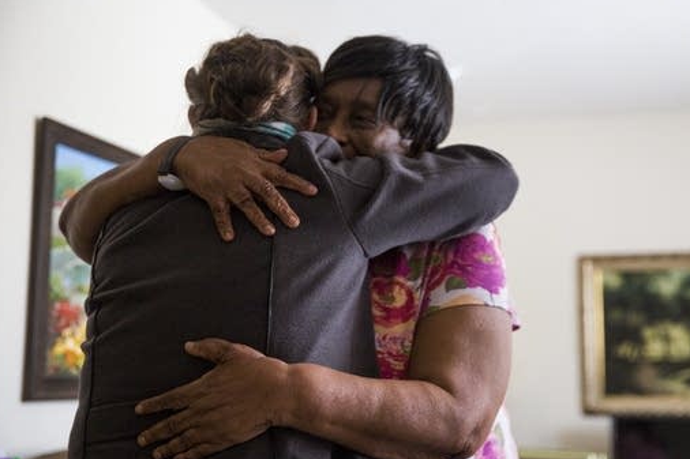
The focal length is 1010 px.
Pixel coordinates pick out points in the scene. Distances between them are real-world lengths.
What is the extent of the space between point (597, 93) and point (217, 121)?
4642 mm

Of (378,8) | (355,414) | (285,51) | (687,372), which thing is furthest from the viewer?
(687,372)

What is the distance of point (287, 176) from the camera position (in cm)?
113

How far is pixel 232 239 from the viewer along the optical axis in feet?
3.62

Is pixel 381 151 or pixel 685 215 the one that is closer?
pixel 381 151

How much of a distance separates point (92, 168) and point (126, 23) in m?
0.59

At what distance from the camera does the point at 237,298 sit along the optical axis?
3.52 ft

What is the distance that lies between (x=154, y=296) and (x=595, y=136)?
5.18 meters

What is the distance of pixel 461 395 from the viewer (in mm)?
1107

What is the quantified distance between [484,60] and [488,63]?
0.05m

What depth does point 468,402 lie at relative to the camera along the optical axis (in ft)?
3.64

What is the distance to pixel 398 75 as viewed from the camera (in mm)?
1458

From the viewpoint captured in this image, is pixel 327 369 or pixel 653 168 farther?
pixel 653 168

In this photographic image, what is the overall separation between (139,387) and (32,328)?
7.33ft

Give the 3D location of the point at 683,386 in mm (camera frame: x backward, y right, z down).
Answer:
(-5608, 1898, 879)

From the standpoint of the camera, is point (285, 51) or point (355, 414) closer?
point (355, 414)

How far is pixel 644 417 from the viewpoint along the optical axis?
5352 millimetres

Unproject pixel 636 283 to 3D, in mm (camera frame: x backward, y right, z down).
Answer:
(-5745, 1668, 313)

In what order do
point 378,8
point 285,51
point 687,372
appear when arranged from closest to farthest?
point 285,51
point 378,8
point 687,372

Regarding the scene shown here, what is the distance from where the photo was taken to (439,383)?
1111 mm

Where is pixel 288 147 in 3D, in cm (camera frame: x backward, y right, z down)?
(-117, -7, -9)

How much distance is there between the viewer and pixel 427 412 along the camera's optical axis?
1.08 meters

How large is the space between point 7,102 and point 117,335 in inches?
87.2
